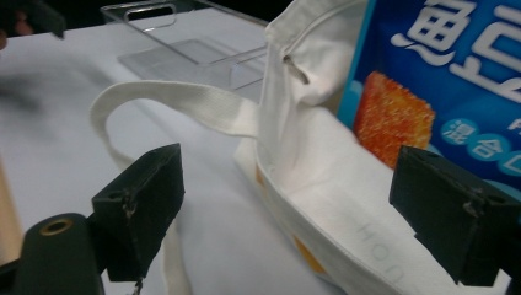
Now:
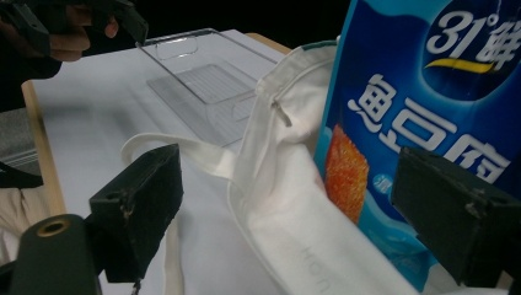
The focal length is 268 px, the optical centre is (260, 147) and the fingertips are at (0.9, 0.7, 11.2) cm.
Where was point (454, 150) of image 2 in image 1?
out of view
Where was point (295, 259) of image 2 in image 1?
[352, 242]
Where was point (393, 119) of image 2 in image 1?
[474, 41]
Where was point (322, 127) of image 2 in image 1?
[348, 82]
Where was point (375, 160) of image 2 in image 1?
[445, 102]
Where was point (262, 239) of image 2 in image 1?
[305, 217]
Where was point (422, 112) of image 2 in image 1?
out of view
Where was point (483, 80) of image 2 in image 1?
out of view
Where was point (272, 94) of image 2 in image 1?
[283, 45]
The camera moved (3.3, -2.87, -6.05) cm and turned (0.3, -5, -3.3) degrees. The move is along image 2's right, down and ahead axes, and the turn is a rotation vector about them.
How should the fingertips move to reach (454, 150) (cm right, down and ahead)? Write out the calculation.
Match in image 1: out of view, so can't triangulate
Depth ≈ 16.5 cm
Right of the camera ≈ 12.1 cm
Down from the camera ≈ 0.2 cm
Offset = (right, down, depth) - fingertips = (12.1, 0.2, 16.5) - (0.9, 0.7, 11.2) = (11.2, -0.5, 5.3) cm
If I closed now, would that point be between the fingertips? no
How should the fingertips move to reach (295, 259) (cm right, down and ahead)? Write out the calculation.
Match in image 1: (352, 242)
Lens distortion: small
Corrected for the turn = (352, 242) rotated by (-0.3, 5, 3.3) degrees = (373, 253)
Disparity in x = 373 - 295 = 78 px
Pixels from centre = 373 - 260 = 113 px
Depth = (focal length · move right - pixels from centre · move ahead) / disparity = (268 · 3.3 - 113 · (-6.05)) / 78 = (884.4 - (-683.65)) / 78 = 1568.05 / 78 = 20.1 cm
Right of the camera = (x - centre x) · depth / focal length = (295 - 260) · 20.1 / 268 = 2.6 cm
Down from the camera = (y - centre y) · depth / focal length = (259 - 147) · 20.1 / 268 = 8.4 cm
Offset = (right, down, depth) - fingertips = (2.6, 8.4, 20.1) - (0.9, 0.7, 11.2) = (1.7, 7.7, 8.9) cm
If I closed now, would that point be between the fingertips? no
